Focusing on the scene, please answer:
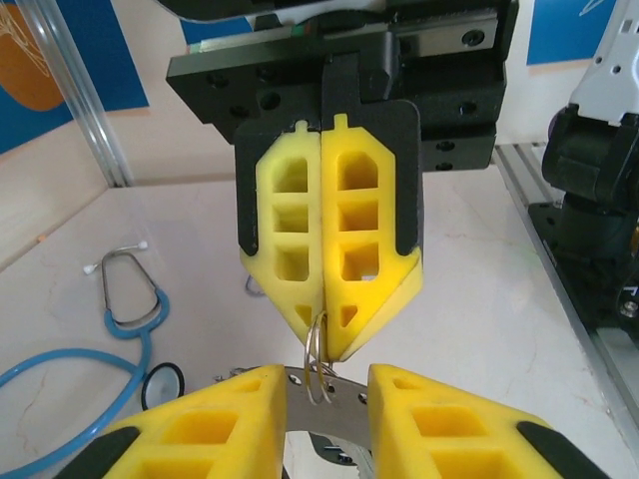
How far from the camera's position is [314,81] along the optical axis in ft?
0.381

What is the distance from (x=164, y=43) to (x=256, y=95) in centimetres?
66.4

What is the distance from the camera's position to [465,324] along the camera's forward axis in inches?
13.87

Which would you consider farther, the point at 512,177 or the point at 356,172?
the point at 512,177

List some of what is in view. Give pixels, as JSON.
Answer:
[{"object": "thin silver wire keyring", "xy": [319, 351]}]

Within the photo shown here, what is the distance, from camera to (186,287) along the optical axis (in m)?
0.459

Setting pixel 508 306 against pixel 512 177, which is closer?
pixel 508 306

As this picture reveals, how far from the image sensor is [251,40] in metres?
0.120

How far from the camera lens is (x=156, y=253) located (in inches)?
20.84

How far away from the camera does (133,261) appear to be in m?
0.519

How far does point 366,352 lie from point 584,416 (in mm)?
162

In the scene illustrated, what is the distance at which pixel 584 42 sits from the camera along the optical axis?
0.561 meters

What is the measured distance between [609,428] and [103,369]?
415mm

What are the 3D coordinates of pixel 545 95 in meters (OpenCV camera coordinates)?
(0.353, -0.225, 0.609)

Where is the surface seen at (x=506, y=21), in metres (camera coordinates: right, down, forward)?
(0.051, -0.059, 0.106)

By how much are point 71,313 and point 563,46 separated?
0.751 m

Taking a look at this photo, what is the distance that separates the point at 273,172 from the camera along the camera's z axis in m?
0.108

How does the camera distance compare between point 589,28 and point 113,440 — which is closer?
point 113,440
